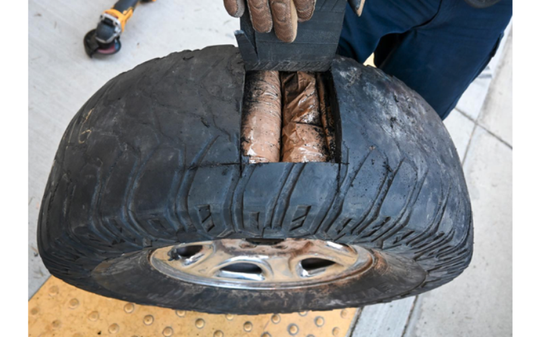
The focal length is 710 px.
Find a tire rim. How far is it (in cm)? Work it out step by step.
Position in the image: (261, 263)
Edges: (151, 263), (372, 263)
Size in the image = 372 − 151 = 221 px
True size ≈ 43.7 cm
Depth = focal length × true size / size in the image = 710 × 43.7 / 221 = 140.4 cm
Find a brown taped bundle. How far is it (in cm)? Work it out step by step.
Position in the image: (261, 117)
Edges: (261, 162), (263, 71)
Size in the image = √((263 − 261)² + (162 − 71)²) = 91 px
True size ≈ 14.7 cm
Depth = focal length × true size / size in the image = 710 × 14.7 / 91 = 114.7 cm
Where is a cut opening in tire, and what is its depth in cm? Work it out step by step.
Position in the image: (288, 118)
Edges: (243, 96), (337, 142)
Size in the image = √((337 − 243)² + (142 − 96)²) = 105 px
True size ≈ 17.2 cm
Depth = focal length × true size / size in the image = 710 × 17.2 / 105 = 116.3 cm
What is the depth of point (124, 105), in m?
1.145
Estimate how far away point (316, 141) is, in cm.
114.1
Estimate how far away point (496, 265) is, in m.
1.796
